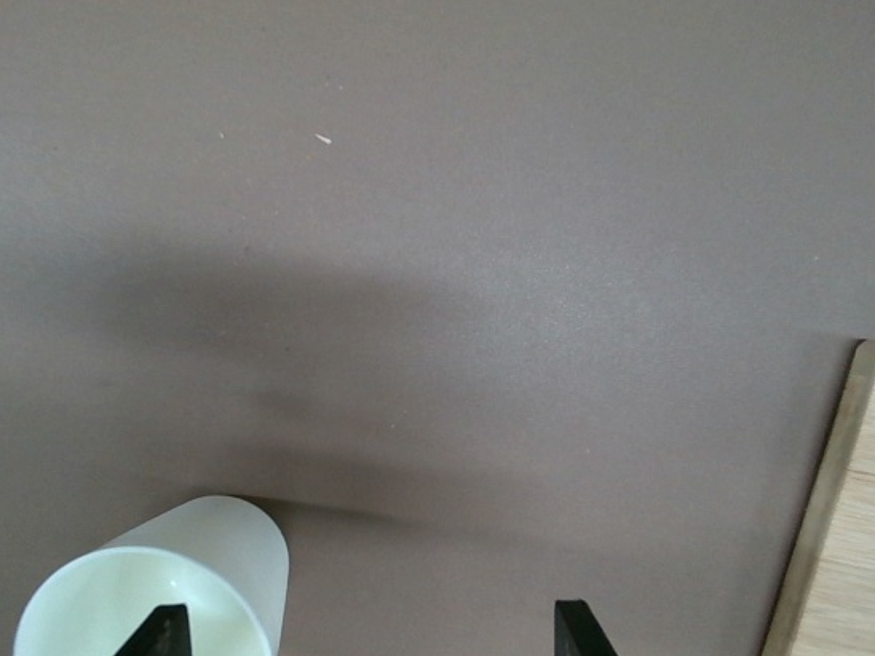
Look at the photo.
Question: my fingertips and the wooden cutting board at [856, 557], less than 40 cm apart? Return a boolean.
Answer: True

Question: Which direction and how far sideways to align the fingertips with the white cup at [238, 554]?
Answer: 4.4 cm to the left.

Question: how far ahead of the gripper tips is the white cup at [238, 554] along its axis
Answer: About 3.4 cm.

